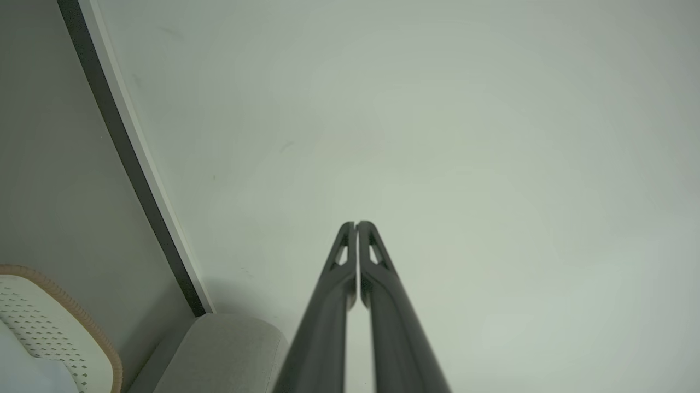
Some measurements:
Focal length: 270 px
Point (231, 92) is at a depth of 506 millimeters.
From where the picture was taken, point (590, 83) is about 484 millimeters away.
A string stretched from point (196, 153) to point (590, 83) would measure 803 millimeters.
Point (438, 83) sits 495 millimeters from the camera.
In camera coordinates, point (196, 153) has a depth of 571 millimeters.
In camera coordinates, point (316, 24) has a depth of 449 millimeters.
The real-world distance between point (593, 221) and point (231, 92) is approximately 877 millimeters.
